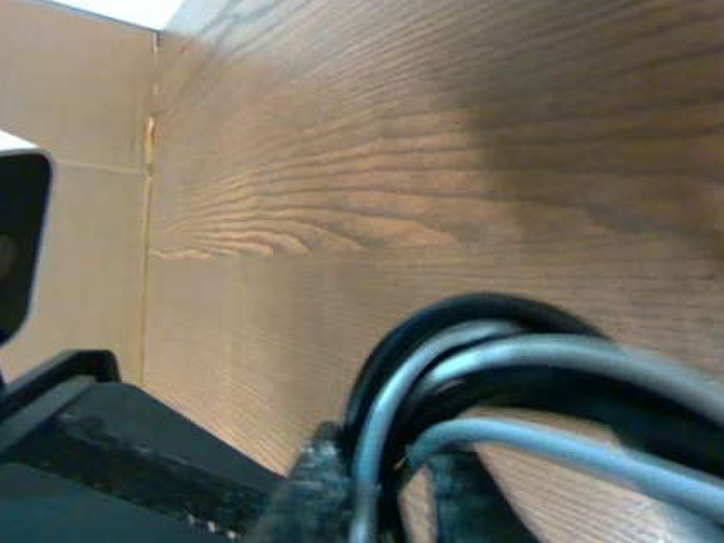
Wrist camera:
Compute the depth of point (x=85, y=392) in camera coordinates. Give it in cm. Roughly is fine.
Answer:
12 centimetres
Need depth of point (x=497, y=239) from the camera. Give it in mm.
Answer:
268 millimetres
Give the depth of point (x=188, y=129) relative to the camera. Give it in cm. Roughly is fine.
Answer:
71 centimetres
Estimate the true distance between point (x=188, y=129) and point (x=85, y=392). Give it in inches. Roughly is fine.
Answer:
25 inches
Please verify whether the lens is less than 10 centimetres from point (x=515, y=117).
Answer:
Nope
